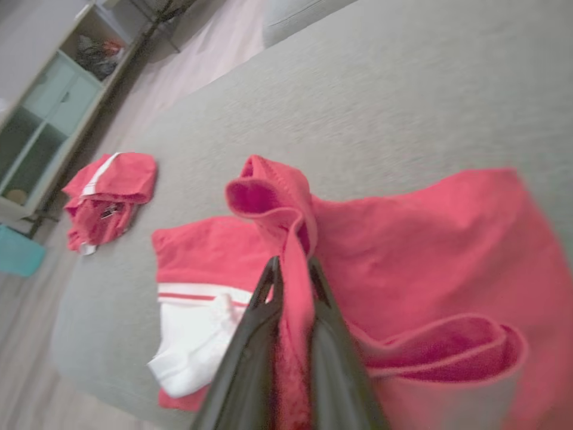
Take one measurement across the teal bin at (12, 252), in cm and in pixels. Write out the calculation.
Real size ≈ 21.4 cm
Endpoints: (2, 271), (22, 235)
Apparent size = √((22 − 2)² + (271 − 235)²) = 41 px
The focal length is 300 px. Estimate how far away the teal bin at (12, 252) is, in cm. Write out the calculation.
Depth = focal length × real size ÷ apparent size = 300 × 21.4 ÷ 41 = 156.6 cm
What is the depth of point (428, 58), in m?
0.225
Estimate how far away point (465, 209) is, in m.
0.142
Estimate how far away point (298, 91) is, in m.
0.305
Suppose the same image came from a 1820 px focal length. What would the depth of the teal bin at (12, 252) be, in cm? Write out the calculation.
Depth = focal length × real size ÷ apparent size = 1820 × 21.4 ÷ 41 = 950.0 cm
